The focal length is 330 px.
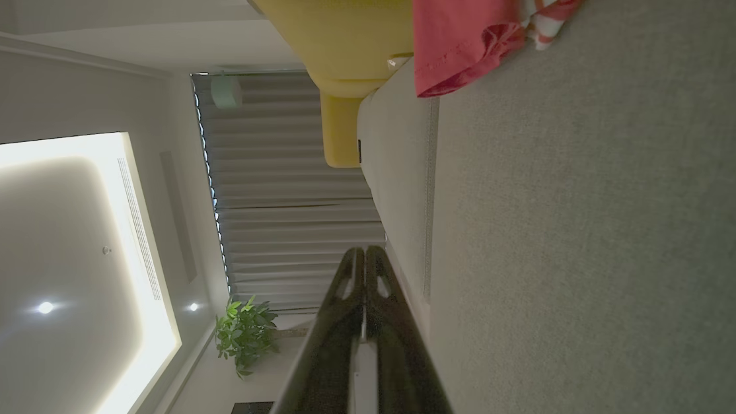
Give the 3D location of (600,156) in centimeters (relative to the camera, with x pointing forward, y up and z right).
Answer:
(14.6, 2.2, 10.3)

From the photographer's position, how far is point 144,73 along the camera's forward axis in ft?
10.18

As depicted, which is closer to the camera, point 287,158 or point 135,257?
point 135,257

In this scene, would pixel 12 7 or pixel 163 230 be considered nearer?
pixel 12 7

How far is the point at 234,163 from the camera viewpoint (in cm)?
384.9

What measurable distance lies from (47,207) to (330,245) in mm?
2749

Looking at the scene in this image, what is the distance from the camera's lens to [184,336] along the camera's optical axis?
3.49 m

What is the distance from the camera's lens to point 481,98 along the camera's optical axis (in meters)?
0.26

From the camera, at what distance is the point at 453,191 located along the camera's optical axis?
32.7cm

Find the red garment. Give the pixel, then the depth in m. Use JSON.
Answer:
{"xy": [467, 20], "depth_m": 0.204}

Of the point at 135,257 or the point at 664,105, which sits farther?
the point at 135,257

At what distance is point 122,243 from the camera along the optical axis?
2.57 m

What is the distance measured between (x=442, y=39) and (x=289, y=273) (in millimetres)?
4274

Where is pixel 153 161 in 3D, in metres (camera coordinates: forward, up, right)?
(3.233, 0.458, -2.152)

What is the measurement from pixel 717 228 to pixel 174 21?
214.7 cm

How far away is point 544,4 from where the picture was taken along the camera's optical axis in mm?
153

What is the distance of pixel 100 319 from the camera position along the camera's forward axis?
224.9cm

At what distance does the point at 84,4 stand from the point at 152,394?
2970 millimetres
